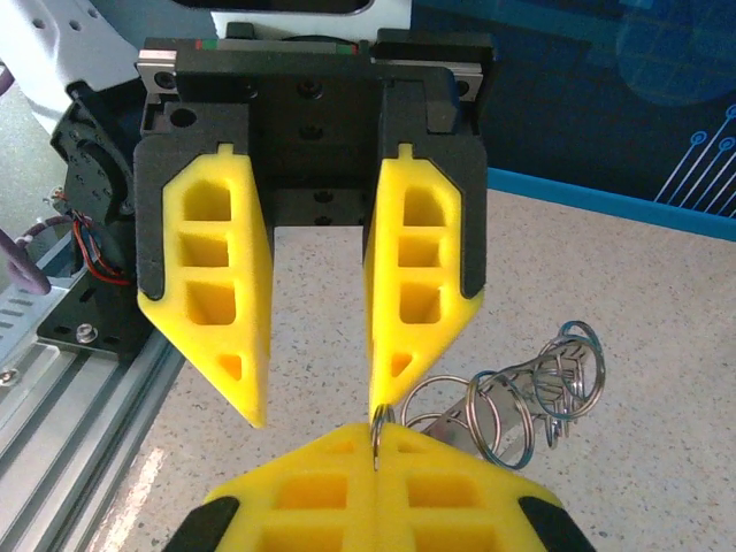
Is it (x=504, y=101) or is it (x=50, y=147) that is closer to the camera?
(x=50, y=147)

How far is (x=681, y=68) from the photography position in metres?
0.52

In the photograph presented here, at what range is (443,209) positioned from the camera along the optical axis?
11.1cm

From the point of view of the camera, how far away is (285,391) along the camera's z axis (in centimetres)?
32.0

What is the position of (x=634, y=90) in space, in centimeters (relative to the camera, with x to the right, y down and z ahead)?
(32.4, -23.3, 54.5)

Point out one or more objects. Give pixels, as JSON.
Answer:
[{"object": "thin silvery keyring", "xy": [377, 423]}]

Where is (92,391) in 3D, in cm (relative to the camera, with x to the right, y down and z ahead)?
(-18.5, 7.4, 29.8)

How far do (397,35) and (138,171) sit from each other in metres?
0.08

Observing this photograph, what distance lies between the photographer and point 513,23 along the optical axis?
515 millimetres

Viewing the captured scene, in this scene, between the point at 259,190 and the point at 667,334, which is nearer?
the point at 259,190

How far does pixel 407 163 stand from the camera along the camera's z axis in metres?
0.11

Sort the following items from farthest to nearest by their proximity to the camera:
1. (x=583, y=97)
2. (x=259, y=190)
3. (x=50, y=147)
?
(x=583, y=97) → (x=50, y=147) → (x=259, y=190)

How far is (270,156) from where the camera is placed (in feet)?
0.44

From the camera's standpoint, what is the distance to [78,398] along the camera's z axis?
293mm

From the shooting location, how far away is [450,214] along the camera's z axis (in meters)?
0.11

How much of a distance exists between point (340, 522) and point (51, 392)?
1.035 feet

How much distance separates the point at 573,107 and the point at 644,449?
423 millimetres

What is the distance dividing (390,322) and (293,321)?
0.27 m
